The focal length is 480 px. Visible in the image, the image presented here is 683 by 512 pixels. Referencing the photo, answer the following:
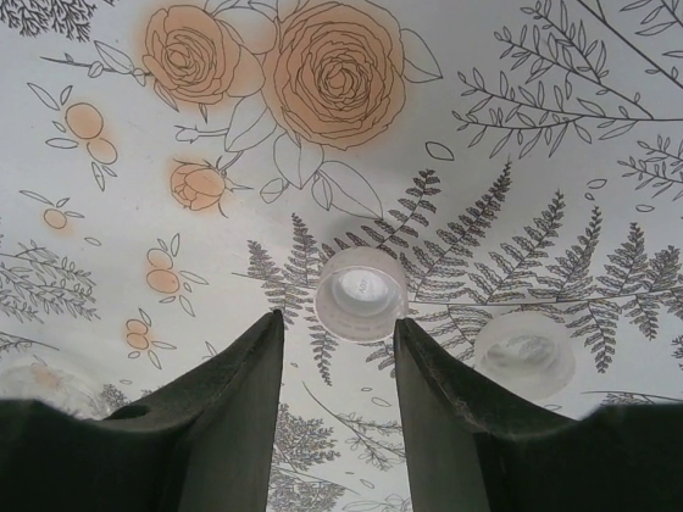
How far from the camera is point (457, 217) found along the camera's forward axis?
0.150m

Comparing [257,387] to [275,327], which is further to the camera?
[275,327]

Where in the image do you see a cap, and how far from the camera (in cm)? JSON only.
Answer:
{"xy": [361, 293], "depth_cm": 15.9}

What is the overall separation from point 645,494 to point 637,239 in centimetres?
13.6

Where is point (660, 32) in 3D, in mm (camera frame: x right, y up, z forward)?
(78, 55, 116)

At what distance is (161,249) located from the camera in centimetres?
17.2

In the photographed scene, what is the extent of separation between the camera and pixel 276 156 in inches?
5.80

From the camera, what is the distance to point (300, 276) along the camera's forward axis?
17.0cm

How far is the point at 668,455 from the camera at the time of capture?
0.032 meters

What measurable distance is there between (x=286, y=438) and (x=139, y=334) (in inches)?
3.18

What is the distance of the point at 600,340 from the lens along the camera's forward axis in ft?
0.549

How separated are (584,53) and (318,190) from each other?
81 mm

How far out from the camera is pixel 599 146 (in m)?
0.133

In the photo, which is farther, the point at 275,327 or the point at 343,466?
the point at 343,466

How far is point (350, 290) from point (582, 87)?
8.9 cm

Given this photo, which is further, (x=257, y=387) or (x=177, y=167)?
(x=177, y=167)

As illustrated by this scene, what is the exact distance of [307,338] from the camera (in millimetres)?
185

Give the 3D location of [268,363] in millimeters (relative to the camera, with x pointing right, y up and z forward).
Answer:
(-18, -26, 116)
